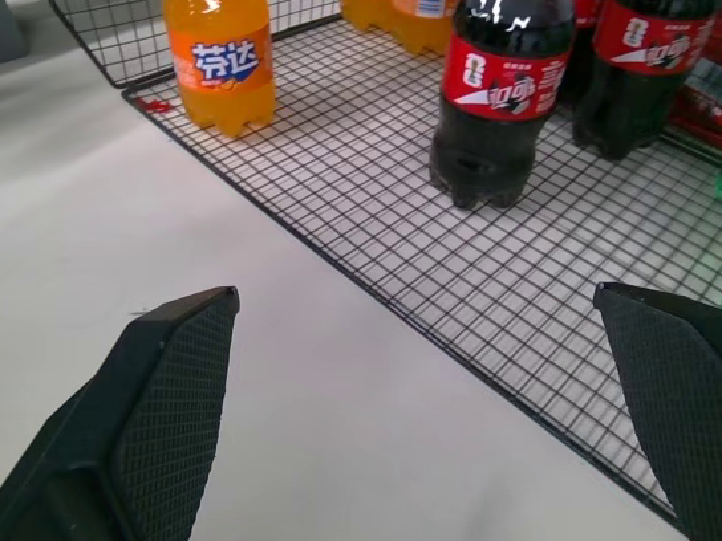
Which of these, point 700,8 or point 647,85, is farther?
point 647,85

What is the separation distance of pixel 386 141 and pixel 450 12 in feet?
0.451

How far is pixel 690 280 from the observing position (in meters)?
0.287

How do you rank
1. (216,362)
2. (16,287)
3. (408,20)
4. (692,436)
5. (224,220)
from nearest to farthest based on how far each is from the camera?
(692,436), (216,362), (16,287), (224,220), (408,20)

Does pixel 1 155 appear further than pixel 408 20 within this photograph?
No

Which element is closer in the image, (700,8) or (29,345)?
(29,345)

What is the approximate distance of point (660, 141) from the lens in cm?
38.0

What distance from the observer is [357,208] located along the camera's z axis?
312 mm

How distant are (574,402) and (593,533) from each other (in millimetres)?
56

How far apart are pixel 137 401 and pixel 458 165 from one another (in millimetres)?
255

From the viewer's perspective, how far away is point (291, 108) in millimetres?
381

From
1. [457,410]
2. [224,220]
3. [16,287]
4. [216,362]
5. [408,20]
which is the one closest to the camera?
[216,362]

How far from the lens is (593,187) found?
1.116ft

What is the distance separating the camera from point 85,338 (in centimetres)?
23.9

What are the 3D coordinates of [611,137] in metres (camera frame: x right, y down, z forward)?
(0.167, -0.089, 0.345)

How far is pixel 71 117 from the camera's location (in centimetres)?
35.8

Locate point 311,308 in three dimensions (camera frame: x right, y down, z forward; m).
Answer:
(-0.024, 0.019, 0.258)

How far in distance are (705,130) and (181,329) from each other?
1.416ft

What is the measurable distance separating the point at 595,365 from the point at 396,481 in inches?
4.44

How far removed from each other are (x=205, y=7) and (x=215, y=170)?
0.091 metres

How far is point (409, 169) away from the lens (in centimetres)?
34.1

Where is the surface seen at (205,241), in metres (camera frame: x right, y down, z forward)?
(-0.084, -0.015, 0.284)

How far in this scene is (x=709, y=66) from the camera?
1.237 ft
